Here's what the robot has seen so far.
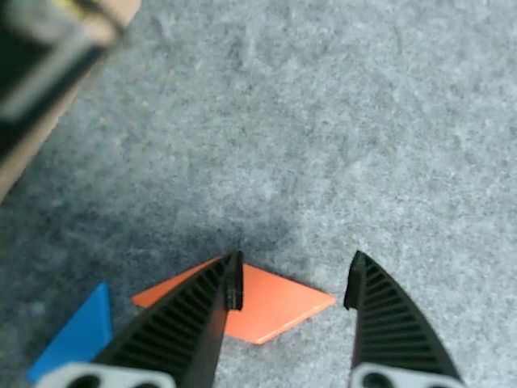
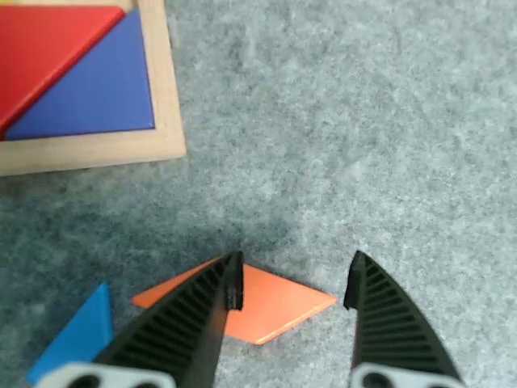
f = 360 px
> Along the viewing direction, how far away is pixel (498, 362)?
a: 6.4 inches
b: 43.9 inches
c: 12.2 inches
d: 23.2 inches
a
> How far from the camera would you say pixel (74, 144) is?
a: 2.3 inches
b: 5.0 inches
b
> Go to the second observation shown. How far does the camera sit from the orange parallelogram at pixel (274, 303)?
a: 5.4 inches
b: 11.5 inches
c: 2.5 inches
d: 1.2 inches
a
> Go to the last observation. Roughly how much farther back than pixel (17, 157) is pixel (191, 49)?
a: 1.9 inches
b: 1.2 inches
b
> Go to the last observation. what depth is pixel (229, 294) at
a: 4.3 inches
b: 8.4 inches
a
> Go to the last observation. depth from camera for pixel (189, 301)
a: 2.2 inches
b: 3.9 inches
b
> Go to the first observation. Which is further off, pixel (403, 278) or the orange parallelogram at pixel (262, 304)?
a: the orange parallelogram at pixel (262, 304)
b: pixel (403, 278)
b
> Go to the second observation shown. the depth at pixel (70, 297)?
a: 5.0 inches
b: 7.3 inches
a
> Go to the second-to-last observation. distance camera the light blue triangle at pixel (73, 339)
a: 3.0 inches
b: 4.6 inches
b
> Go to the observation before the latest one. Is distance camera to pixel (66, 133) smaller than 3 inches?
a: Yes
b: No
b
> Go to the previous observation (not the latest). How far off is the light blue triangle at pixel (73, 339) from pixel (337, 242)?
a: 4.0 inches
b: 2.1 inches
a
